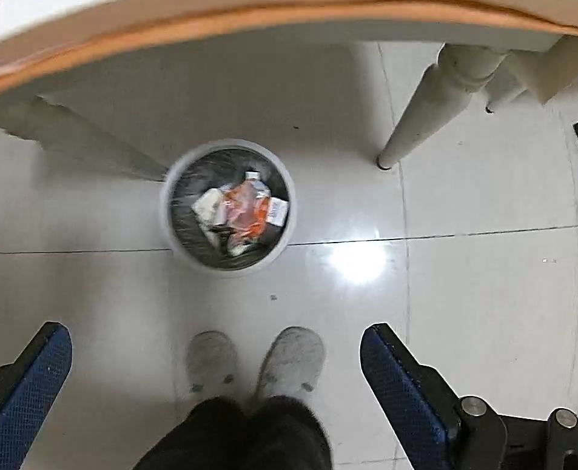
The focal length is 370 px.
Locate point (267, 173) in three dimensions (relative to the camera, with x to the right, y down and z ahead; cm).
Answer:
(-4.1, -11.7, 70.6)

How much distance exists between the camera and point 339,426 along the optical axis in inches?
34.49

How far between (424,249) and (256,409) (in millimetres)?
551

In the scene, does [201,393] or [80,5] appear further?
[201,393]

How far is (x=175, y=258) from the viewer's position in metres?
0.908

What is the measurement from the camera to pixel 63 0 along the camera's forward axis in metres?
0.194

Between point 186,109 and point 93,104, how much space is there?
0.306 metres

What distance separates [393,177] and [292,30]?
72.6cm

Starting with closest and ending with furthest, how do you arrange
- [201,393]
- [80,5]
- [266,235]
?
[80,5] → [266,235] → [201,393]

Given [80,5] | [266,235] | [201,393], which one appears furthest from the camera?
[201,393]

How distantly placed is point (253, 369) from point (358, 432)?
33.4 centimetres

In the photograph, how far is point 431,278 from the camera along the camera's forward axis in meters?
0.887

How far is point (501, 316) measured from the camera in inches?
34.51

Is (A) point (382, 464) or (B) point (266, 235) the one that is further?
(A) point (382, 464)

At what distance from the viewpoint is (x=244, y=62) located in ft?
3.042

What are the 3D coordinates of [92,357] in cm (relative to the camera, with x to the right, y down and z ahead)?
(-53.9, 35.6, 90.4)

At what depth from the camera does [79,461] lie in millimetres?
893

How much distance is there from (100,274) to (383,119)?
0.853 meters

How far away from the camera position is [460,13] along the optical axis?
0.646 feet

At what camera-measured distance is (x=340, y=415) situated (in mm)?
878

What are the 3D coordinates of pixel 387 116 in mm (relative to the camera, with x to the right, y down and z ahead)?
(264, -297, 905)

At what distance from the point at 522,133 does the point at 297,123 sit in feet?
2.179

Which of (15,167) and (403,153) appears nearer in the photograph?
(403,153)
